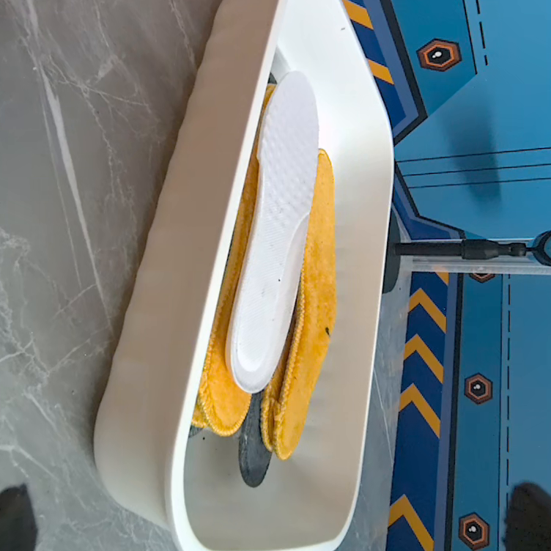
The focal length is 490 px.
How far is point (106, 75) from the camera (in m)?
0.27
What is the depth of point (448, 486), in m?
0.76
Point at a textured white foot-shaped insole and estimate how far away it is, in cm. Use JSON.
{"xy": [286, 148], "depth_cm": 34.4}
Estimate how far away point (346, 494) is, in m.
0.39
